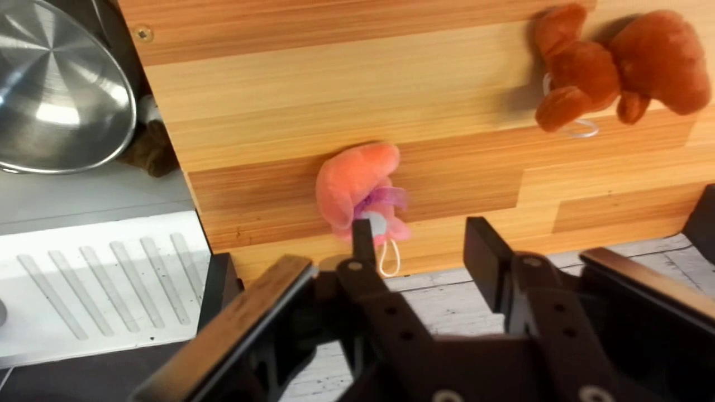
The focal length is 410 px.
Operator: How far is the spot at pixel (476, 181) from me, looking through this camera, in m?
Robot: Approximately 0.251 meters
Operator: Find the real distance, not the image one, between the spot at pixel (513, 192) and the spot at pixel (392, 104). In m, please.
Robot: Approximately 0.101 meters
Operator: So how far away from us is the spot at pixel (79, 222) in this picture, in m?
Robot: Approximately 0.250 meters
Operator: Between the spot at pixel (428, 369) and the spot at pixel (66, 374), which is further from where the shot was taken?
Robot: The spot at pixel (66, 374)
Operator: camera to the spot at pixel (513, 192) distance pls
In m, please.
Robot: Approximately 0.259 meters
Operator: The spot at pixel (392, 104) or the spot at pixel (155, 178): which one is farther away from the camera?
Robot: The spot at pixel (155, 178)
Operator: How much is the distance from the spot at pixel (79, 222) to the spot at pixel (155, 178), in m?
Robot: Approximately 0.051 meters
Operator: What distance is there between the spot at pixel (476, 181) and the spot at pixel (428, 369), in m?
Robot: Approximately 0.192 meters
